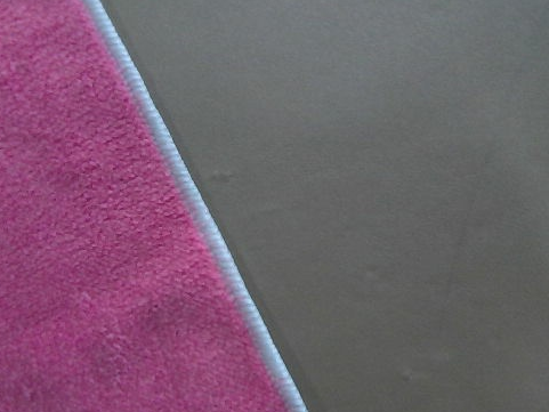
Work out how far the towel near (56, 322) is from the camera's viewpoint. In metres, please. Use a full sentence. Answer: The towel near (56, 322) appears at a camera distance of 0.194m.
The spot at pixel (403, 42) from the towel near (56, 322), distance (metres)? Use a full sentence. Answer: The distance of the spot at pixel (403, 42) from the towel near (56, 322) is about 0.159m.
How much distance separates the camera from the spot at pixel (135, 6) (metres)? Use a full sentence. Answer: From where the picture was taken, the spot at pixel (135, 6) is about 0.199m away.
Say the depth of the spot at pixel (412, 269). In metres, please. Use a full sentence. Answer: In camera coordinates, the spot at pixel (412, 269) has a depth of 0.178m.
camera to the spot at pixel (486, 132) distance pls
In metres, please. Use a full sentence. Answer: From the viewpoint of this photo, the spot at pixel (486, 132) is 0.176m away.
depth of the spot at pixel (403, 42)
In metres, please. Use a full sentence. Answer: The spot at pixel (403, 42) sits 0.182m from the camera.
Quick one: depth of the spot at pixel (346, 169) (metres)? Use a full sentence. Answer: Judging by eye, the spot at pixel (346, 169) is 0.183m from the camera.
